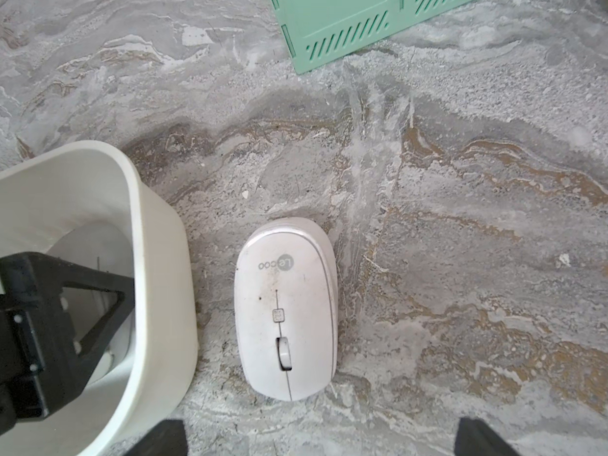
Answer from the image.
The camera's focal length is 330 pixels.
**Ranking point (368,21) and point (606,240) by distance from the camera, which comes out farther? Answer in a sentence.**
I think point (368,21).

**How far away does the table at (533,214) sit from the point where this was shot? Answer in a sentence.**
It's 0.182 m away.

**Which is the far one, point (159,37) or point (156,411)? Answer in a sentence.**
Point (159,37) is farther.

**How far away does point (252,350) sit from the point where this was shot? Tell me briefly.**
Somewhere near 0.182 m.

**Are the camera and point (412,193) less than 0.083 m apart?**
no

